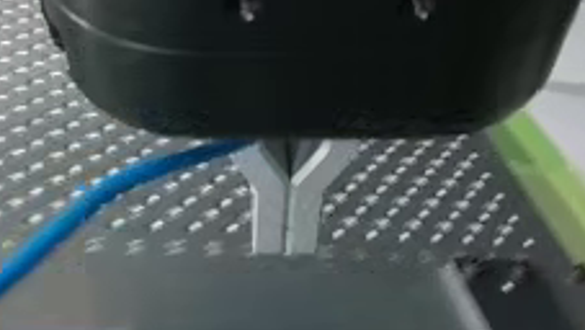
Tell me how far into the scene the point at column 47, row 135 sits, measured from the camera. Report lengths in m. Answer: 0.421 m, roughly.
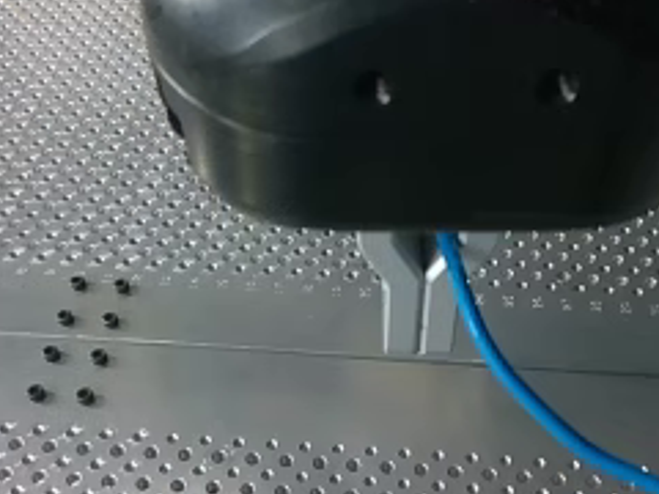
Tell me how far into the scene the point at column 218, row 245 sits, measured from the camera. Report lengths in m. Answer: 0.608 m, roughly.
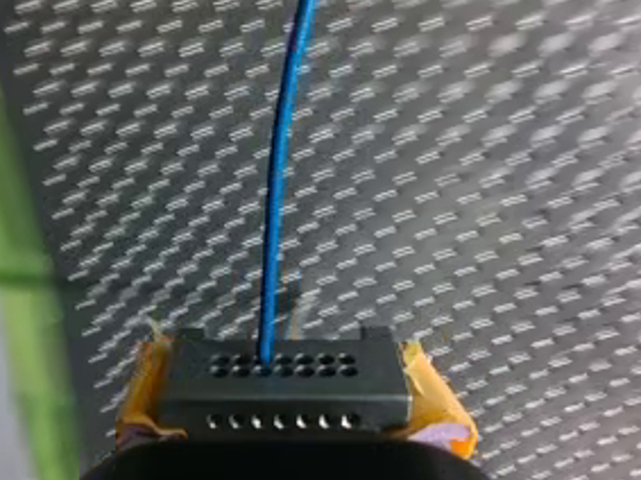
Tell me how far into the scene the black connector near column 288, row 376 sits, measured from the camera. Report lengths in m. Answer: 0.114 m, roughly.
